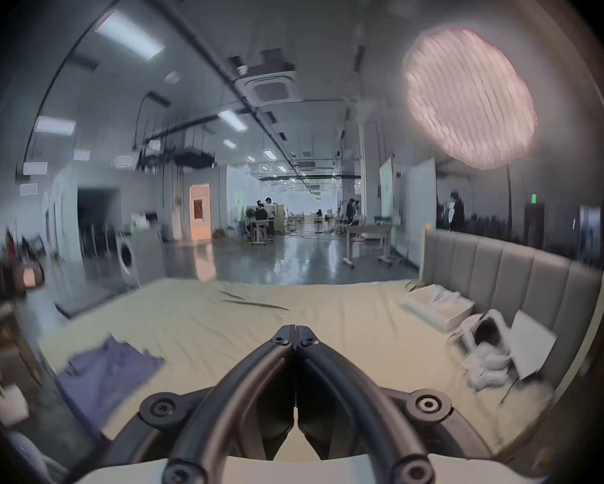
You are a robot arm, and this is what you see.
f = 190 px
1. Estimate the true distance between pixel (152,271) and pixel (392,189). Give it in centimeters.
455.2 cm or so.
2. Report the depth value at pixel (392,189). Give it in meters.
About 3.644 m.
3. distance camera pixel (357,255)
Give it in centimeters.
Its depth is about 354.5 cm.
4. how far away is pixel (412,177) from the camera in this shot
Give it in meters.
Pixel (412,177) sits about 2.993 m away.
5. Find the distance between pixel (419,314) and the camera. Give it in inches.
That's 26.0 in.
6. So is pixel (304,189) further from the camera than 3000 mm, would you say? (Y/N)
Y
